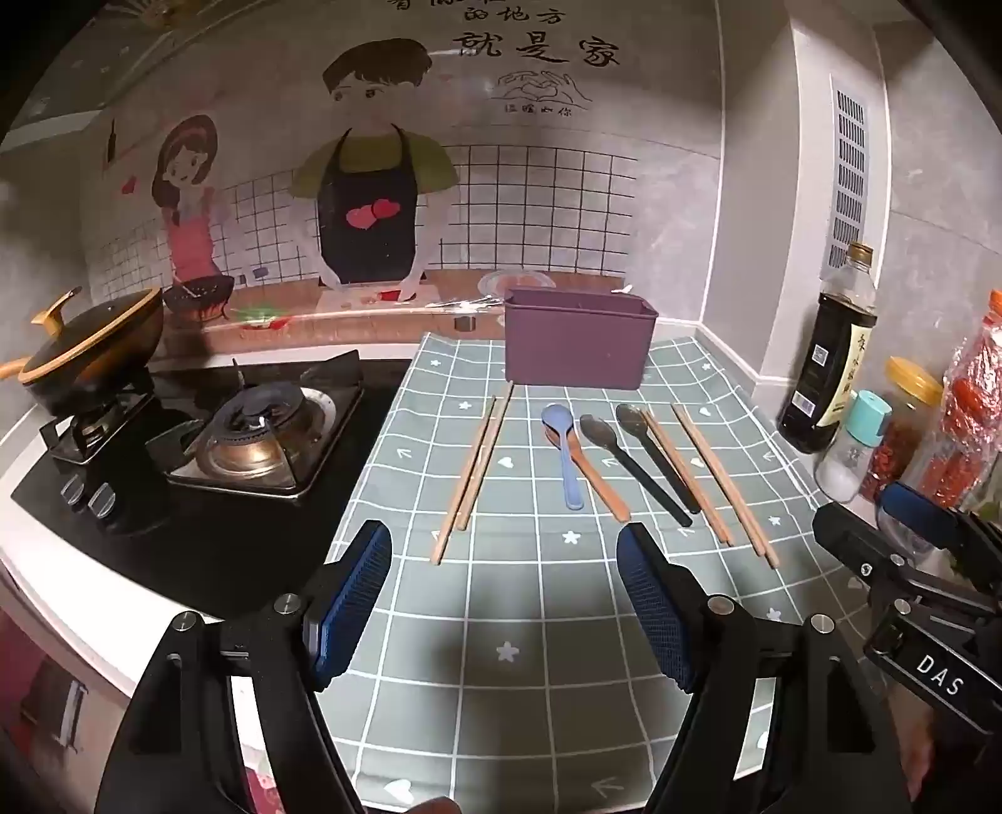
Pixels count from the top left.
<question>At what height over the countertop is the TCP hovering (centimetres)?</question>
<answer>About 12.8cm.</answer>
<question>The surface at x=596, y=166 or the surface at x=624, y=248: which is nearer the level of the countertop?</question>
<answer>The surface at x=624, y=248.</answer>
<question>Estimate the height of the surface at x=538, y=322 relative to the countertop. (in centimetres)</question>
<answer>About 8.2cm.</answer>
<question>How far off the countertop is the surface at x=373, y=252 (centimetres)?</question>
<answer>About 14.7cm.</answer>
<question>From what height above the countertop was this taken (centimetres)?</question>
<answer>About 23.0cm.</answer>
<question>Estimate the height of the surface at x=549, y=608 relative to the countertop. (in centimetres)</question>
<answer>About 0.0cm.</answer>
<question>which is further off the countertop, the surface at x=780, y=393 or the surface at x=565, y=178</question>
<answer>The surface at x=565, y=178.</answer>
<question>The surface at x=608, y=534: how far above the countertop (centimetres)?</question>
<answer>About 0.0cm.</answer>
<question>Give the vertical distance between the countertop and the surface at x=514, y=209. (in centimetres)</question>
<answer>About 20.7cm.</answer>
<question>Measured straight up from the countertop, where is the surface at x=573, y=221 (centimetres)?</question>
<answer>About 19.5cm.</answer>
